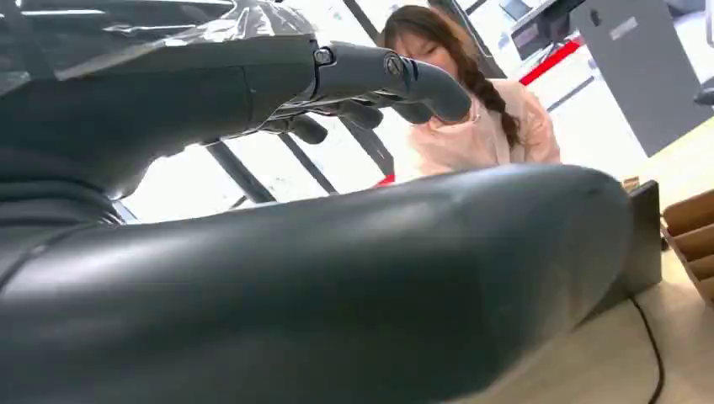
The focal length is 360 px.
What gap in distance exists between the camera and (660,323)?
1.328ft

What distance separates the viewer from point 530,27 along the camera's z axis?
114.3 cm

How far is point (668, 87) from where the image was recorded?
3.615 ft

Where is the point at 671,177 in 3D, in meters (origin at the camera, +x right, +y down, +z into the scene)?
(0.496, -0.044, 0.574)

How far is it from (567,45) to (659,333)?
1139 millimetres

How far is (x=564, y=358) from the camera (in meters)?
0.456

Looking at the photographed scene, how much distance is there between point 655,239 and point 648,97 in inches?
41.08

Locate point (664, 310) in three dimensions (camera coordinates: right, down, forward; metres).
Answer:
(0.349, 0.124, 0.413)

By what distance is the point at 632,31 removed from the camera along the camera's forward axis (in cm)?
106.0

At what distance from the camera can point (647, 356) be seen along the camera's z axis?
389mm

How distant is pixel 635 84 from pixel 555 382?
1.092 m

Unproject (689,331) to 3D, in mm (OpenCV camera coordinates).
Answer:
(346, 135, 378)

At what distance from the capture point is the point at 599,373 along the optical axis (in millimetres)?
411

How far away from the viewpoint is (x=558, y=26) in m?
1.143

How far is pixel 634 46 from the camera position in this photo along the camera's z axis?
1.075 m
